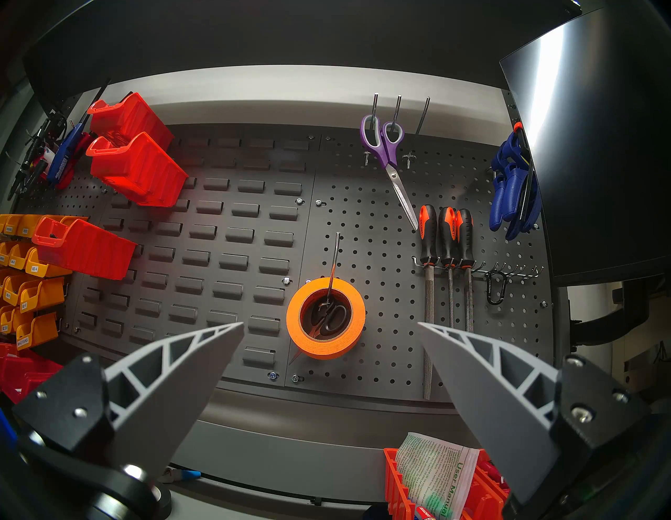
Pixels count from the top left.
The camera sees pixel 315,505 at a depth of 38.0 centimetres.
Pixel 199,90 has a depth from the camera of 72.7 centimetres.
The range from the camera to pixel 462,40 is 43.5 centimetres.
Relative to the camera, pixel 487,302 sits at a depth of 41.1 centimetres.
Checking pixel 495,294 against pixel 274,160, the one with less depth is pixel 495,294.
